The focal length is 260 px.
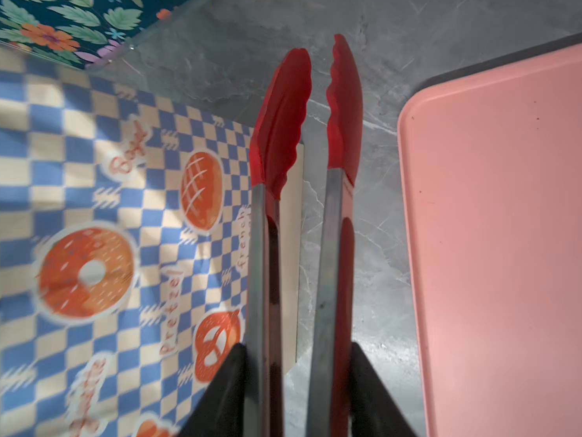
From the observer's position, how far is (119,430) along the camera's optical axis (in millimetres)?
164

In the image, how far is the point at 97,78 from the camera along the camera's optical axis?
13.0cm

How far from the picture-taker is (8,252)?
0.119 meters

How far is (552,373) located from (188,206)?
0.328m

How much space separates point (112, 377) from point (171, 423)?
5.6 centimetres

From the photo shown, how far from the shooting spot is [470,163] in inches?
9.78

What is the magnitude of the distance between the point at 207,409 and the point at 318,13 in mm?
382

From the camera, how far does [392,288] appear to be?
0.974 ft

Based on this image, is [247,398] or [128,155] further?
[128,155]

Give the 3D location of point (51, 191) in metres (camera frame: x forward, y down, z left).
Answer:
(0.125, -0.012, 0.112)

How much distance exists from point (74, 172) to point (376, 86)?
28.3cm

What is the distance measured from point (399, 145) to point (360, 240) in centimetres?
10.8

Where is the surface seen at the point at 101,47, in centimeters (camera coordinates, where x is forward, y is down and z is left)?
(56.1, -34.9, 41.1)

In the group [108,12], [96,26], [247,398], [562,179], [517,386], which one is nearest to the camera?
[247,398]

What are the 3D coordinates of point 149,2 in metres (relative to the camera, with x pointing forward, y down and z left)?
(0.449, -0.357, 0.248)

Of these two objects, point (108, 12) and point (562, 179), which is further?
point (108, 12)

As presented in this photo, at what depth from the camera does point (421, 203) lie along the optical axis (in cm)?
27.2

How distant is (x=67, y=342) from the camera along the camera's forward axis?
0.143 metres

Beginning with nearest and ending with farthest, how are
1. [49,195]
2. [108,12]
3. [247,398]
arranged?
[247,398] → [49,195] → [108,12]

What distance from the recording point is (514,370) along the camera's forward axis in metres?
0.244

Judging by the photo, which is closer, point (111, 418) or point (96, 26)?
point (111, 418)

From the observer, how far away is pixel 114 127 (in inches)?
5.31

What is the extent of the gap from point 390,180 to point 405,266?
0.293 ft
